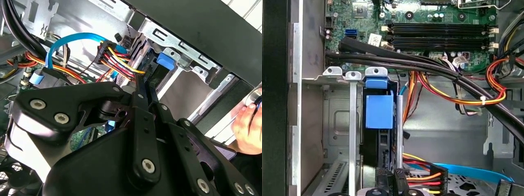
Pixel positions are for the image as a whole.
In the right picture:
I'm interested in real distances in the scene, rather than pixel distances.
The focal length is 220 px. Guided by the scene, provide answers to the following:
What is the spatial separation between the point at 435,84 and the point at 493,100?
11.2 cm

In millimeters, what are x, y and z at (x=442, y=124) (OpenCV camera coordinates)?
(74, 40, 331)

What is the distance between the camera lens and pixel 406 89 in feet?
0.862

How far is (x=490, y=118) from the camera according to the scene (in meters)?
0.274

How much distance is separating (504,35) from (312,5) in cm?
26.2

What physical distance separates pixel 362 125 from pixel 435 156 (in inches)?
7.68

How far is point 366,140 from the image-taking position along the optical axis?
0.170 m

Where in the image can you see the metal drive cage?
(333, 140)

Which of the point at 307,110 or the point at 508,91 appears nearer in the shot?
the point at 307,110

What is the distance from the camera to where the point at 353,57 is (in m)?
0.244

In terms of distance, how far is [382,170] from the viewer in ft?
0.554

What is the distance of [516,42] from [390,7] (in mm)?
190

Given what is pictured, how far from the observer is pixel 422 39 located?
0.303 m

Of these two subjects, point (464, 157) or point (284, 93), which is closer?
point (284, 93)

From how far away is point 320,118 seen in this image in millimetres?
300

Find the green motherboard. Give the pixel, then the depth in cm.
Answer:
[421, 5], 30.7 cm

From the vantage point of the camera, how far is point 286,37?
0.479 feet

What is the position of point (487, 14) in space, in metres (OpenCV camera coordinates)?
(0.135, -0.120, 0.313)

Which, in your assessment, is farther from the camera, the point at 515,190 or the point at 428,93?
the point at 428,93

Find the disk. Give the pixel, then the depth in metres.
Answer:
(378, 115), 0.167 metres
